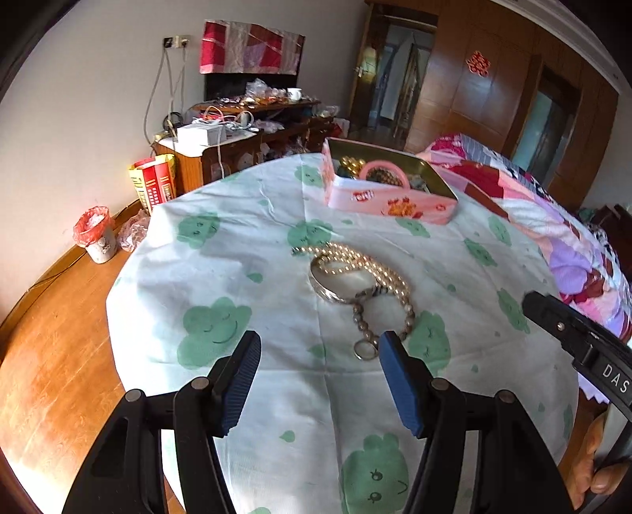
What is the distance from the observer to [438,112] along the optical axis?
2.234m

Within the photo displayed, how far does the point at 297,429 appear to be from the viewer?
4.78 inches

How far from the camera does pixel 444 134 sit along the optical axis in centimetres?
236.4

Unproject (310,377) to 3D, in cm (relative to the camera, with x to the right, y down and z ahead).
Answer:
(-0.6, 6.9, 14.9)

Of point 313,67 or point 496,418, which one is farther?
point 313,67

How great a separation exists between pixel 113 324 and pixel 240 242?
147mm

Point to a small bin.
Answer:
(96, 235)

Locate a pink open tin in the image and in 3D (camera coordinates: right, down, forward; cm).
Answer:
(395, 199), at (10.2, -9.7, 30.4)

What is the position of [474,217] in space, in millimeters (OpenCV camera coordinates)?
(285, -101, 373)

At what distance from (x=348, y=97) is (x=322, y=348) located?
3.375 m

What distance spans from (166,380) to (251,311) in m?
0.082

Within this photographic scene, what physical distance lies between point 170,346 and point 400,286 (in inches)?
7.82

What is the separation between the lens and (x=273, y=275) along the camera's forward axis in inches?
8.34

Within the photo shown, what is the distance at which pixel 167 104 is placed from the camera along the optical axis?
0.926 m

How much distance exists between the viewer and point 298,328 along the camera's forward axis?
179mm

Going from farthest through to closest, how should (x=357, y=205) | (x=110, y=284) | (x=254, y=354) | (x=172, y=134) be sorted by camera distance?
(x=172, y=134) → (x=110, y=284) → (x=357, y=205) → (x=254, y=354)

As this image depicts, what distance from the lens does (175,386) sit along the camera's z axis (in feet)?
0.406

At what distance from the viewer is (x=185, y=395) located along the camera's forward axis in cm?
6.4

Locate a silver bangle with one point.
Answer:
[336, 290]

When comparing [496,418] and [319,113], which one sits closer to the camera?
[496,418]

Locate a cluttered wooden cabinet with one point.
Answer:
[245,134]

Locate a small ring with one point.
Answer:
(365, 351)

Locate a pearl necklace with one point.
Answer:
[355, 262]
